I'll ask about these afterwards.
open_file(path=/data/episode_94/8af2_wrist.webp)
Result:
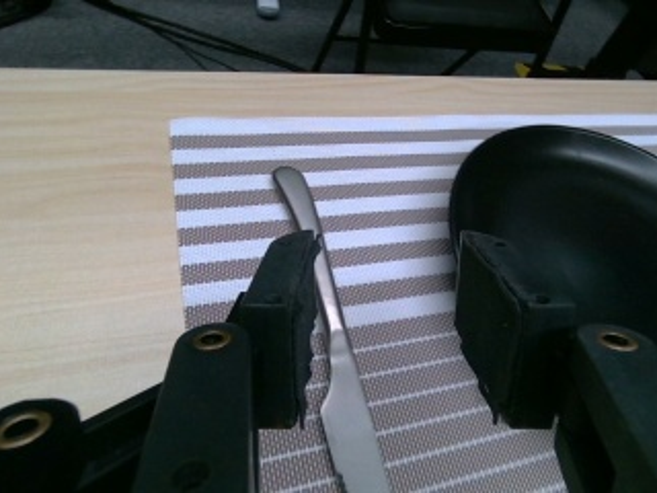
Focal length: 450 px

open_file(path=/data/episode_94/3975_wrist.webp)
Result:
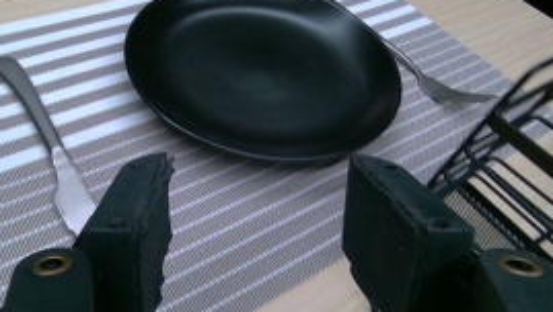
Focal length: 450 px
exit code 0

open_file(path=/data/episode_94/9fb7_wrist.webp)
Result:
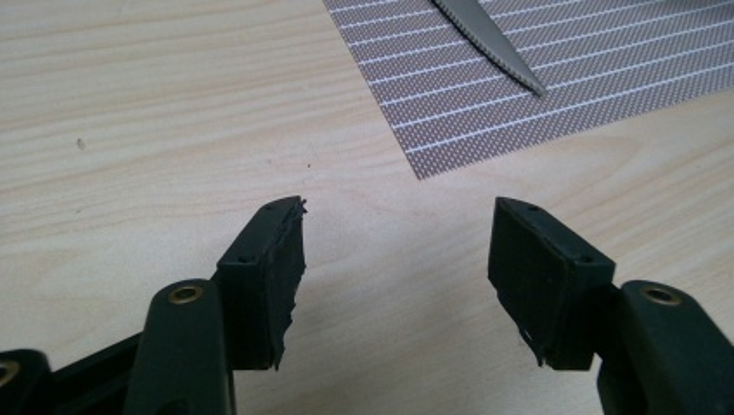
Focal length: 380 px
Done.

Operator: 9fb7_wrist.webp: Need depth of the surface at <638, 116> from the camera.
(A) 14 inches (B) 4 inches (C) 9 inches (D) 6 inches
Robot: (D) 6 inches
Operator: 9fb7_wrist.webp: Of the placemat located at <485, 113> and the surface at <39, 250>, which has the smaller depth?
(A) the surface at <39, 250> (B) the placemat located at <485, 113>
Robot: (A) the surface at <39, 250>
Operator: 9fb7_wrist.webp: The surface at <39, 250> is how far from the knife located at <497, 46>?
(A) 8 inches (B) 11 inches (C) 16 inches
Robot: (A) 8 inches
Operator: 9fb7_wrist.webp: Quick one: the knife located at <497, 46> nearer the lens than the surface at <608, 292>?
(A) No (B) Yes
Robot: (A) No
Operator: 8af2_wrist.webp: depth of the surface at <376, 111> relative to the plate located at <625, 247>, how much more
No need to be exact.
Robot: 2 inches.
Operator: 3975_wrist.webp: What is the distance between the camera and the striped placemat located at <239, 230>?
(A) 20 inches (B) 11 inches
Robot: (B) 11 inches
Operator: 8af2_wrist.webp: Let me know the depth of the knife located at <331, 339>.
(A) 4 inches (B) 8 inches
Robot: (B) 8 inches
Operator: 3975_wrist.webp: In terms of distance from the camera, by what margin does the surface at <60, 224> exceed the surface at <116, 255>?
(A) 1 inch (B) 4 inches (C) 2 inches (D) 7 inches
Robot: (D) 7 inches
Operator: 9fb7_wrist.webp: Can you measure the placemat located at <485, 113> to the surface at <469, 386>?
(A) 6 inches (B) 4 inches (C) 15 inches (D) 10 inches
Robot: (B) 4 inches
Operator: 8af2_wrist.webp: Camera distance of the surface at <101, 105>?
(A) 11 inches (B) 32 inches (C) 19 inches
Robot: (A) 11 inches
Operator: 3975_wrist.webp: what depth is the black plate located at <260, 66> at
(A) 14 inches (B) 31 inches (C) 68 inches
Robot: (A) 14 inches
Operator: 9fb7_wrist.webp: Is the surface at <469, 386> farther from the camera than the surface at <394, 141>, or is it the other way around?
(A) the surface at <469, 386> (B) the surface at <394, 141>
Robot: (B) the surface at <394, 141>
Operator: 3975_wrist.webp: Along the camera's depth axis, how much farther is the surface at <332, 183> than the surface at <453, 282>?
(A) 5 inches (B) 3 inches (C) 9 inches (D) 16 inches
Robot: (C) 9 inches
